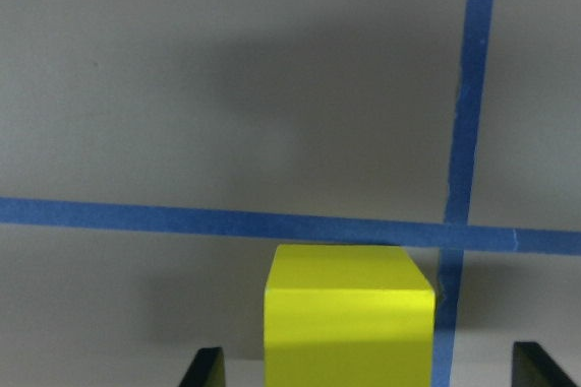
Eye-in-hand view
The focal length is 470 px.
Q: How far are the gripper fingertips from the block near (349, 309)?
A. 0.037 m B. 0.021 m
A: A
